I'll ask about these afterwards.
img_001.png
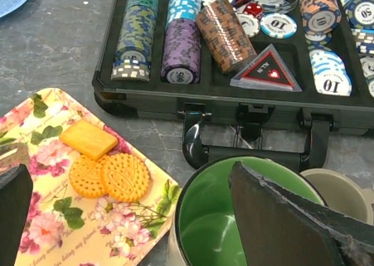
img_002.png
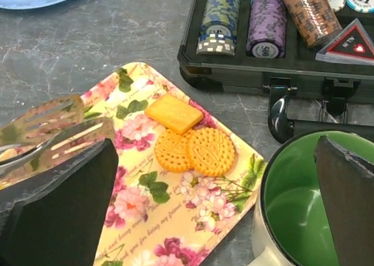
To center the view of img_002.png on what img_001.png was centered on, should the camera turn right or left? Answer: Right
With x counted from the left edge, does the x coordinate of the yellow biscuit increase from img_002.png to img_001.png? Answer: No
